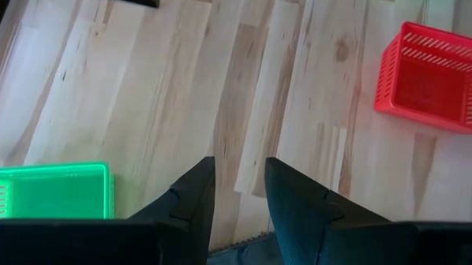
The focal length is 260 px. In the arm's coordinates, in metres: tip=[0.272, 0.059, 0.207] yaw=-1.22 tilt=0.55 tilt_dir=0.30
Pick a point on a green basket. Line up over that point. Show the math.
Green basket: pixel (62, 191)
Going straight down, the gripper lands at: (224, 174)
Gap right in the picture ≈ -0.200 m
Gap up in the picture ≈ -0.020 m
Picture right, in the arm's axes = (cos(yaw), sin(yaw)) = (cos(-1.22), sin(-1.22)) = (0.344, -0.939)
Picture up, in the arm's axes = (-sin(yaw), cos(yaw)) = (0.939, 0.344)
Move = gap right × picture right + gap up × picture up = -0.200 × (0.344, -0.939) + (-0.020) × (0.939, 0.344) = (-0.088, 0.181) m
Goal = tip + move = (0.272, 0.059) + (-0.088, 0.181) = (0.184, 0.240) m
Length of the move = √((-0.088)² + 0.181²) = 0.201 m
Lined up before moving (within 0.02 m)? 0.201 ≥ 0.02, so no
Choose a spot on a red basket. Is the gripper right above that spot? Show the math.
Red basket: pixel (423, 94)
Going straight down, the gripper lands at: (224, 174)
Gap right in the picture ≈ 0.274 m
Gap up in the picture ≈ 0.106 m
Picture right, in the arm's axes = (cos(yaw), sin(yaw)) = (cos(-1.22), sin(-1.22)) = (0.344, -0.939)
Picture up, in the arm's axes = (-sin(yaw), cos(yaw)) = (0.939, 0.344)
Move = gap right × picture right + gap up × picture up = 0.274 × (0.344, -0.939) + 0.106 × (0.939, 0.344) = (0.194, -0.221) m
Goal = tip + move = (0.272, 0.059) + (0.194, -0.221) = (0.466, -0.162) m
Length of the move = √(0.194² + (-0.221)²) = 0.294 m
Lined up (within 0.02 m)? 0.294 ≥ 0.02, so no
